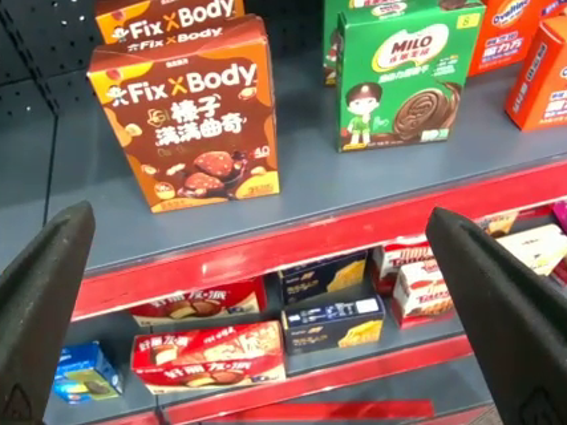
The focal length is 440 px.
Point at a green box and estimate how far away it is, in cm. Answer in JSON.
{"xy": [408, 39], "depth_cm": 36.9}
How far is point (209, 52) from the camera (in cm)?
31.9
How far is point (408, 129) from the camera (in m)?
0.442
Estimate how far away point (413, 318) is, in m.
0.772
